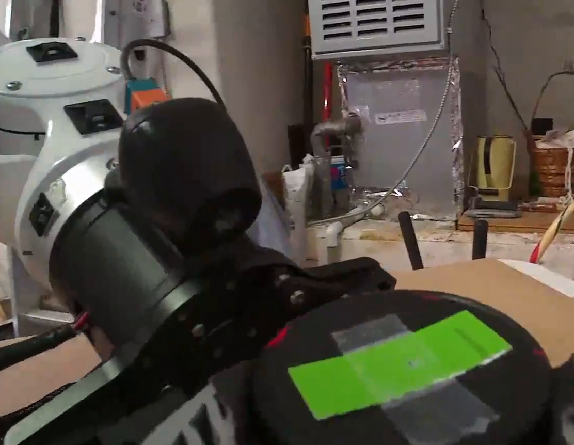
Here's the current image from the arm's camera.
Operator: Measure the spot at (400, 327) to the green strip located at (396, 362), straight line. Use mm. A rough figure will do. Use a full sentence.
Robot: A string stretched from the spot at (400, 327) to the green strip located at (396, 362) would measure 13 millimetres.
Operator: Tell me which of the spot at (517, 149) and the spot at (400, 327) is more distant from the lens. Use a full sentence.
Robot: Of the spot at (517, 149) and the spot at (400, 327), the camera is farther from the spot at (517, 149).
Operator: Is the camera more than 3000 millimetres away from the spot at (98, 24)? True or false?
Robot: False
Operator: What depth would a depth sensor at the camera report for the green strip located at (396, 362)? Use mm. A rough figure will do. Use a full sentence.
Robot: The green strip located at (396, 362) is at a depth of 109 millimetres.
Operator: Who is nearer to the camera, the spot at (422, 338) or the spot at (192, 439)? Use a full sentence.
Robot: Of the spot at (422, 338) and the spot at (192, 439), the camera is closer to the spot at (192, 439).
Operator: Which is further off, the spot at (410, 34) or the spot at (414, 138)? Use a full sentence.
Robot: When the spot at (410, 34) and the spot at (414, 138) are compared by camera distance, the farther is the spot at (414, 138).
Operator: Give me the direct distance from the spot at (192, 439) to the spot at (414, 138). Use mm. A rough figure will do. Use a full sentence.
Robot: The distance separating the spot at (192, 439) and the spot at (414, 138) is roughly 1402 millimetres.
